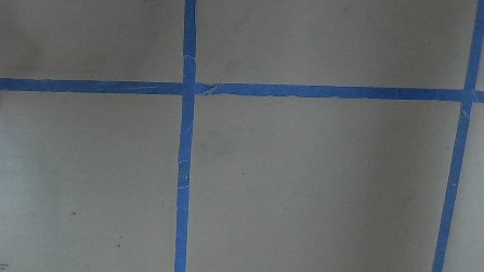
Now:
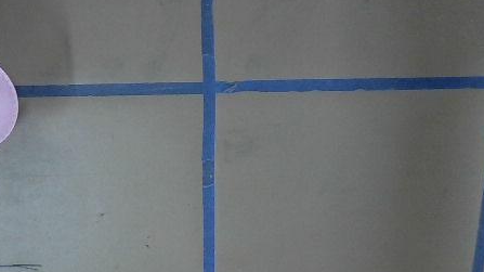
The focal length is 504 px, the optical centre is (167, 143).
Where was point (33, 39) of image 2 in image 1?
[10, 30]
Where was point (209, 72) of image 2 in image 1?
[189, 73]
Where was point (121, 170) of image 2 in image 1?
[96, 169]
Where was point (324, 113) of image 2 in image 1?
[299, 118]
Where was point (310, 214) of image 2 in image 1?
[281, 217]
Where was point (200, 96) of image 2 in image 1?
[179, 97]
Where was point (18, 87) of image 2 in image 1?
out of view
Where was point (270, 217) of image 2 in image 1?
[242, 219]
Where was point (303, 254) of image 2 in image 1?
[273, 256]
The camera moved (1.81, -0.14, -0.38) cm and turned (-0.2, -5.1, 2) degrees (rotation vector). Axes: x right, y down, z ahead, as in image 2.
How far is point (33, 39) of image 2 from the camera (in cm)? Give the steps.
Same point in image 1: (10, 30)
Lens distortion: small
Corrected for the turn = (10, 30) rotated by (0.2, 5.1, -2) degrees = (54, 35)
Shift in x = 54 − 33 = 21 px
Pixels from centre = 54 − 167 = -113 px
Depth = (focal length × move right − pixels from centre × move ahead) / shift = (504 × 1.81 − (-113) × (-0.38)) / 21 = (912.24 − 42.94) / 21 = 869.3 / 21 = 41.4 cm
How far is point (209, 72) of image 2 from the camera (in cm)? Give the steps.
Same point in image 1: (189, 73)
Lens distortion: small
Corrected for the turn = (189, 73) rotated by (0.2, 5.1, -2) degrees = (232, 69)
Shift in x = 232 − 209 = 23 px
Pixels from centre = 232 − 167 = 65 px
Depth = (focal length × move right − pixels from centre × move ahead) / shift = (504 × 1.81 − 65 × (-0.38)) / 23 = (912.24 − (-24.7)) / 23 = 936.94 / 23 = 40.7 cm
